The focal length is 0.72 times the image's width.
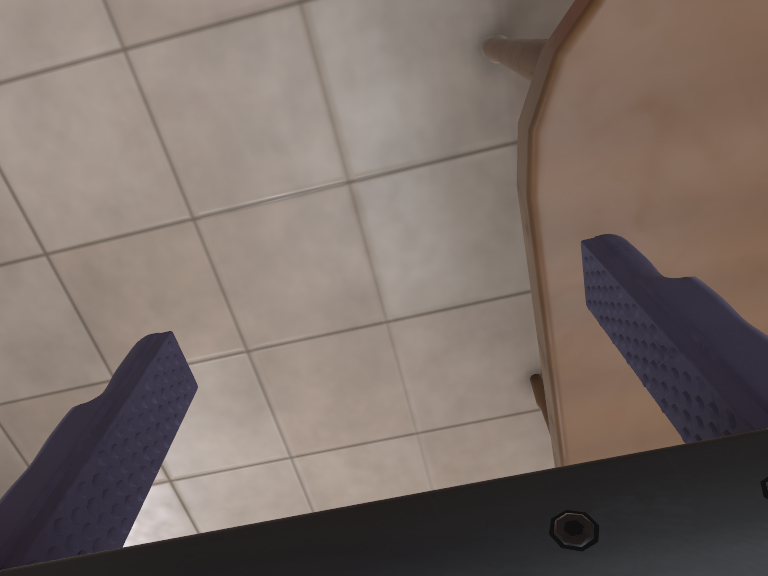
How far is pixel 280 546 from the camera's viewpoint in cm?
6.2

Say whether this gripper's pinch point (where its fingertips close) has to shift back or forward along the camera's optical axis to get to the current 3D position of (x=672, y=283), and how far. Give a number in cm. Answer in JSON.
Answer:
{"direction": "back", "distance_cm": 3.9}

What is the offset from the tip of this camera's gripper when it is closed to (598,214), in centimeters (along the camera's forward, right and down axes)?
(10.0, 9.9, -4.1)

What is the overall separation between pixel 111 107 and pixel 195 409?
0.644m

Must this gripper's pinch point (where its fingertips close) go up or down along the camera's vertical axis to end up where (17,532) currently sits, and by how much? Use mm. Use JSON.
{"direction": "down", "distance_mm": 33}

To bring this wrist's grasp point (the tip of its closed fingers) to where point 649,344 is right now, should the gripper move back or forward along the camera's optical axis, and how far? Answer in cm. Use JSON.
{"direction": "back", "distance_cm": 4.2}

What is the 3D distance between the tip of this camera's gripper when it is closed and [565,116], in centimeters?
13.8

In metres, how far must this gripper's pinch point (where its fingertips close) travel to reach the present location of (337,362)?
1.047

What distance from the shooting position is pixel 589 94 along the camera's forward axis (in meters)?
0.230

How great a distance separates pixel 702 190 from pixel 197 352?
1079 millimetres

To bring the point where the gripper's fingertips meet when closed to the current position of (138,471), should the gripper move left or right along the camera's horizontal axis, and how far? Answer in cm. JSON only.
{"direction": "left", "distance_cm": 5.3}

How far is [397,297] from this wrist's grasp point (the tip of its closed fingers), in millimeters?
966

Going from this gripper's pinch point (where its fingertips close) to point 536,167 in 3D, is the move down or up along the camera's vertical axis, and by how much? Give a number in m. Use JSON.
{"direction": "up", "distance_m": 0.061}

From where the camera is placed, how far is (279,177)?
1.008 meters

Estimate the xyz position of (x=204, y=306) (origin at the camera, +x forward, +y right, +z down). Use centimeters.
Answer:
(112.2, -36.1, 3.7)

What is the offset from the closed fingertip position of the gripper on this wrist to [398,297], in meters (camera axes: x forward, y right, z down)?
(0.965, 0.031, 0.011)

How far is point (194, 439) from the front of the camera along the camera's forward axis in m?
1.271

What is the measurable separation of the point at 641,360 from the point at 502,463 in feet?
4.212

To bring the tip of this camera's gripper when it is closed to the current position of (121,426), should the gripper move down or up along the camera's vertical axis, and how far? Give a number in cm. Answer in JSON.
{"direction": "down", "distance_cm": 2.2}

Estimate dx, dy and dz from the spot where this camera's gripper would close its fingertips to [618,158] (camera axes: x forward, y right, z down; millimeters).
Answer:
(89, 103, -64)
